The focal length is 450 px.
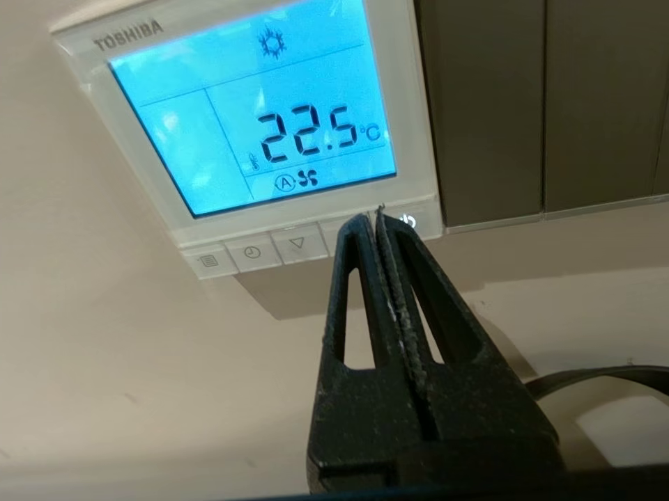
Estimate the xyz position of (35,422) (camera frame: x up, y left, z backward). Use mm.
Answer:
(-101, 176, -255)

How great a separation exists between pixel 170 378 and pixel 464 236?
0.158 meters

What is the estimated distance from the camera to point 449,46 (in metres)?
0.108

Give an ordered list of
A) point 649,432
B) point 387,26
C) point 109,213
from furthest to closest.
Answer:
point 649,432, point 109,213, point 387,26

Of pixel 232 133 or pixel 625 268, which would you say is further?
pixel 625 268

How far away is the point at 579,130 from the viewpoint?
119 millimetres

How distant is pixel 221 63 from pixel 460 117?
62mm

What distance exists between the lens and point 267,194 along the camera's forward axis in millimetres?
132

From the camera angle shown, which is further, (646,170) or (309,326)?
(309,326)

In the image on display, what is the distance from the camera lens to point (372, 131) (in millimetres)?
120

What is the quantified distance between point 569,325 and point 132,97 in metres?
0.183

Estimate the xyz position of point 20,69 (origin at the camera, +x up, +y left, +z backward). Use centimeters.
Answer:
(5.2, 9.0, -12.5)

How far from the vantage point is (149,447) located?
27.0cm

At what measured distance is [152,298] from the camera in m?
0.184

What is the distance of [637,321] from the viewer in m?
0.189

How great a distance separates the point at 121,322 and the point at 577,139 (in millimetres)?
185

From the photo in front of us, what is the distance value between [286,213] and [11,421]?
239mm

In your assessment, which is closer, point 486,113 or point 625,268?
point 486,113

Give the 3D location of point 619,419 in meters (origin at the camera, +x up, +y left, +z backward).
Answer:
(-0.088, -0.148, -0.237)

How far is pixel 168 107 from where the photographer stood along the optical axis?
4.55 inches

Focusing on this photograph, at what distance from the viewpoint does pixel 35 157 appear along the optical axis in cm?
14.3

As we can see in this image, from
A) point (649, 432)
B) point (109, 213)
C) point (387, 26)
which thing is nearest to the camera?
point (387, 26)
